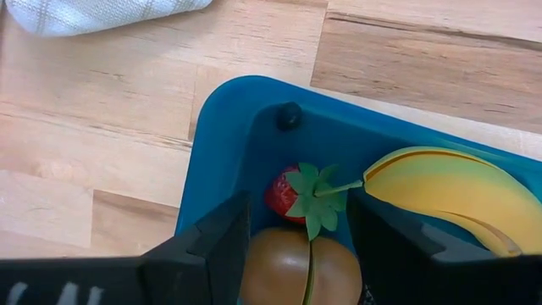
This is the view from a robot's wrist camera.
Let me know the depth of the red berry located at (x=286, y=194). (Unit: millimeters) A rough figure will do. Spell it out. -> one hundred thirty-seven millimetres
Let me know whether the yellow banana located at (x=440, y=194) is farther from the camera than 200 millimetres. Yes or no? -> no
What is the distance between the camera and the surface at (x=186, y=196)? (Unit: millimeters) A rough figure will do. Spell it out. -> ninety-seven millimetres
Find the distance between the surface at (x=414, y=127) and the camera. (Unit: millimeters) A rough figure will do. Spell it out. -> one hundred fifty-one millimetres
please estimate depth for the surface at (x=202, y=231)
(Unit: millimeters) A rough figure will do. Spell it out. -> seventy millimetres
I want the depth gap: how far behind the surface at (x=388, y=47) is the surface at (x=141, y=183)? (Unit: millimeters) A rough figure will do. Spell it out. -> twenty-six millimetres
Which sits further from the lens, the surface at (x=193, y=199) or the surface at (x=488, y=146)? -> the surface at (x=488, y=146)
